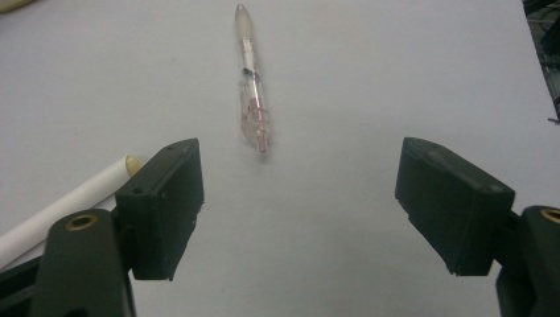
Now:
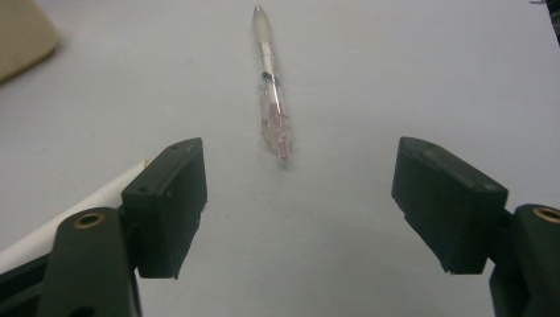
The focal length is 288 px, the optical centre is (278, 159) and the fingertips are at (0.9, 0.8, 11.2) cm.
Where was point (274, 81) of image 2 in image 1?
[255, 77]
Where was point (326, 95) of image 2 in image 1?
[306, 90]
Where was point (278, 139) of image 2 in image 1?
[256, 133]
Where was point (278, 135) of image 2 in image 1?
[256, 129]
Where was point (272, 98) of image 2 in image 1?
[252, 93]
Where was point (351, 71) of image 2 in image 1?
[332, 68]
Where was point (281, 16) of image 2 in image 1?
[263, 14]
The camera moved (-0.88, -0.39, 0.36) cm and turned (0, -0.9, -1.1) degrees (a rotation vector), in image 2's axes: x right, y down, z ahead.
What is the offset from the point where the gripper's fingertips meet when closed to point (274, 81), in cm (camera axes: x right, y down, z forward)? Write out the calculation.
In image 1: (255, 77)
Lens distortion: small
Corrected for the turn = (255, 77) rotated by (0, 0.9, 1.1) degrees = (261, 77)
Parallax in x = 261 - 274 = -13 px
Pixels from centre = 261 - 278 = -17 px
Depth = (focal length * move right - pixels from centre * move ahead) / parallax = (288 * (-0.88) - (-17) * 0.36) / (-13) = (-253.44 - (-6.12)) / (-13) = -247.32 / (-13) = 19.0 cm
Right of the camera = (x - centre x) * depth / focal length = (274 - 278) * 19.0 / 288 = -0.3 cm
Down from the camera = (y - centre y) * depth / focal length = (81 - 159) * 19.0 / 288 = -5.1 cm
Offset = (right, down, depth) - fingertips = (-0.3, -5.1, 19.0) - (0.9, 0.8, 11.2) = (-1.2, -5.9, 7.8) cm
Between the fingers? no
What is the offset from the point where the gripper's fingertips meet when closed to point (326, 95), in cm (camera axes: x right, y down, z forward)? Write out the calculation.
In image 1: (306, 90)
Lens distortion: small
Corrected for the turn = (306, 90) rotated by (0, 0.9, 1.1) degrees = (312, 90)
Parallax in x = 312 - 326 = -14 px
Pixels from centre = 312 - 278 = 34 px
Depth = (focal length * move right - pixels from centre * move ahead) / parallax = (288 * (-0.88) - 34 * 0.36) / (-14) = (-253.44 - 12.24) / (-14) = -265.68 / (-14) = 19.0 cm
Right of the camera = (x - centre x) * depth / focal length = (326 - 278) * 19.0 / 288 = 3.2 cm
Down from the camera = (y - centre y) * depth / focal length = (95 - 159) * 19.0 / 288 = -4.2 cm
Offset = (right, down, depth) - fingertips = (3.2, -4.2, 19.0) - (0.9, 0.8, 11.2) = (2.3, -5.0, 7.8) cm
Between the fingers? no
